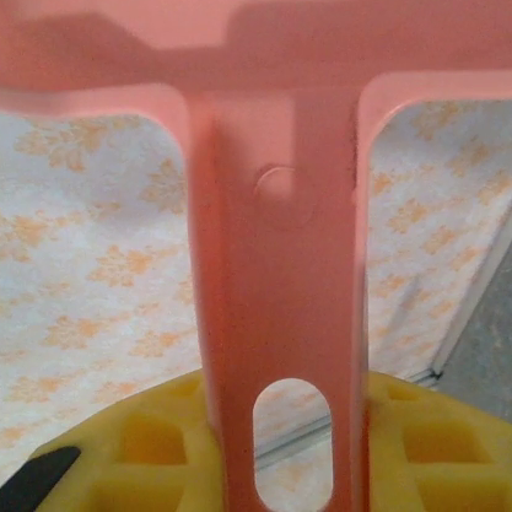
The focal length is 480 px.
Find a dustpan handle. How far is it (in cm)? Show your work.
Position in the image: (275, 183)
Edges: (198, 308), (362, 299)
Apparent span = sqrt((362 - 198)^2 + (308 - 299)^2) = 164 px
Real span: about 2.4 cm
Depth = focal length * real span / apparent span = 480 * 2.4 / 164 = 7.0 cm
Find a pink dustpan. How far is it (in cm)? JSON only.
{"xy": [273, 44], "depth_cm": 10.0}
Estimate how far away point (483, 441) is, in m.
0.06
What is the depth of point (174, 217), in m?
0.40
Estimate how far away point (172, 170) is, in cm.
36.2
